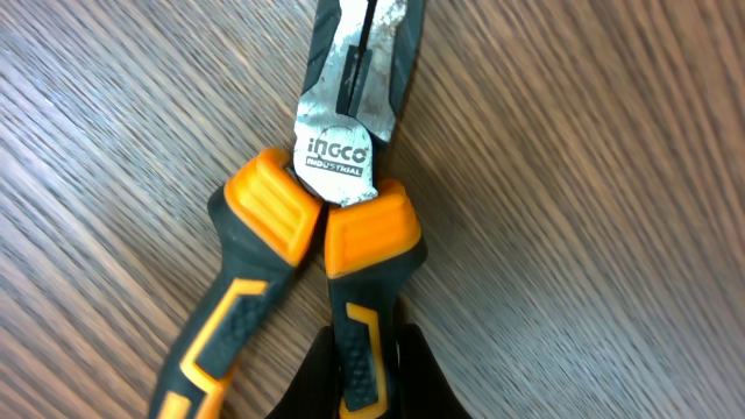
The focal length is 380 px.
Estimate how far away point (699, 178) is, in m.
0.088
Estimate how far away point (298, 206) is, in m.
0.071
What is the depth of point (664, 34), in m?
0.078
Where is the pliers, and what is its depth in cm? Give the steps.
Pixel: (264, 205)
Edge pixels: (213, 194), (421, 235)
Span in pixels = sqrt((421 - 213)^2 + (235 - 194)^2) = 212 px
Real span: about 4.2 cm
Distance from the camera = focal length * real span / span in pixels = 380 * 4.2 / 212 = 7.5 cm
